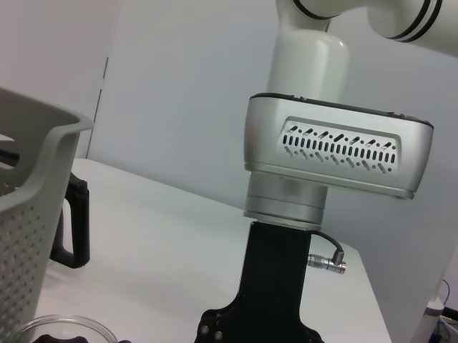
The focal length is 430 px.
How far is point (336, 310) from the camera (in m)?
0.57
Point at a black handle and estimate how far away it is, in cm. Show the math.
Position in the image: (76, 196)
Opposite edges: (68, 266), (87, 183)
Apparent size = √((87 - 68)² + (266 - 183)²) = 85 px
Physical size ≈ 8.9 cm
Depth = focal length · physical size / apparent size = 430 · 8.9 / 85 = 45.0 cm
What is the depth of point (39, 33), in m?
0.65
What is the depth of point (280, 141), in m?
0.27
